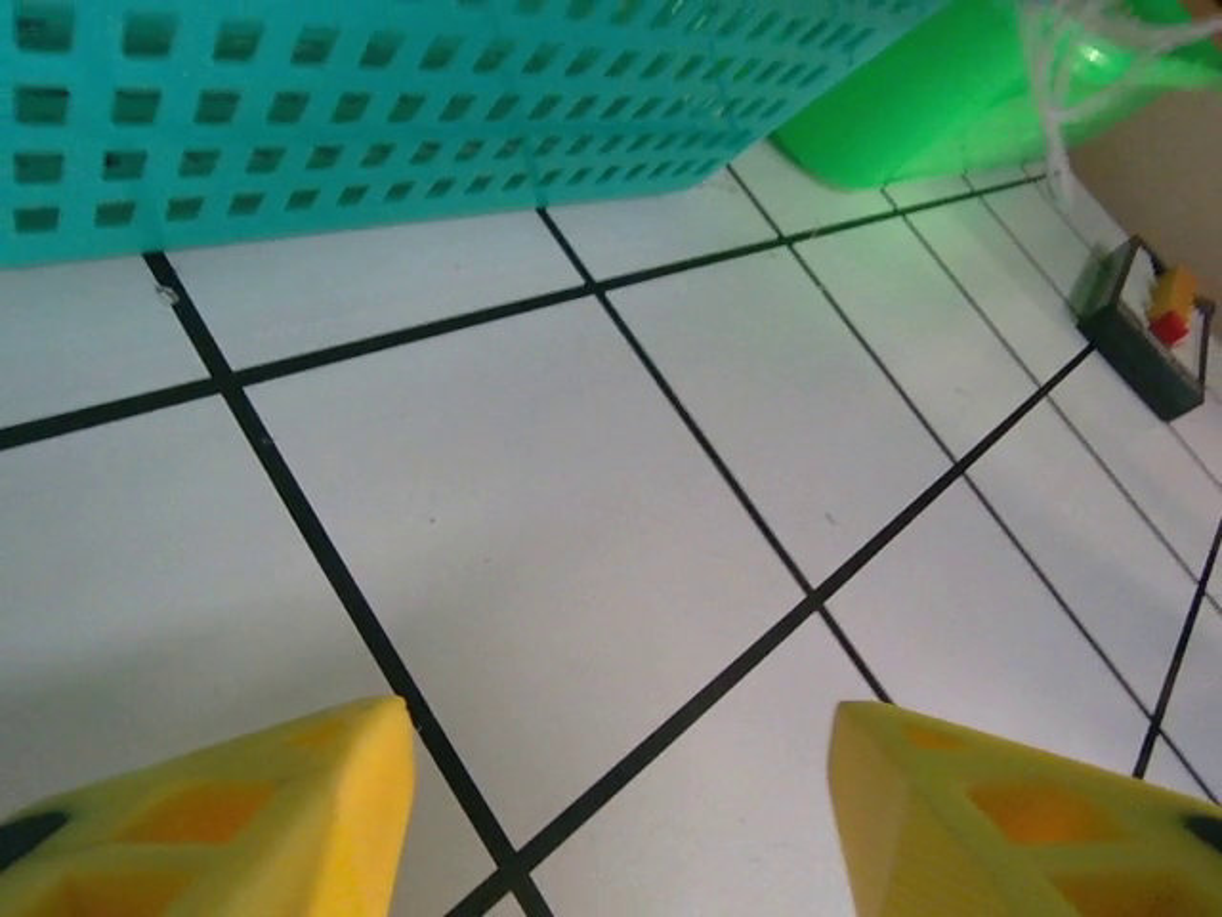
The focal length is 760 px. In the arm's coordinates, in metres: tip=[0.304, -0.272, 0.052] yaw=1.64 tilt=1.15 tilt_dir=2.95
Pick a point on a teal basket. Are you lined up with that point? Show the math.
Teal basket: pixel (167, 123)
Going straight down, the gripper lands at: (481, 803)
Error right in the picture ≈ -0.074 m
Error up in the picture ≈ 0.075 m
Picture right, in the arm's axes = (cos(yaw), sin(yaw)) = (cos(1.64), sin(1.64)) = (-0.069, 0.998)
Picture up, in the arm's axes = (-sin(yaw), cos(yaw)) = (-0.998, -0.069)
Move = error right × picture right + error up × picture up = -0.074 × (-0.069, 0.998) + 0.075 × (-0.998, -0.069) = (-0.070, -0.079) m
Target = tip + move = (0.304, -0.272) + (-0.070, -0.079) = (0.234, -0.351) m
Distance to move = √((-0.070)² + (-0.079)²) = 0.106 m
Lined up (within 0.02 m)? 0.106 ≥ 0.02, so no
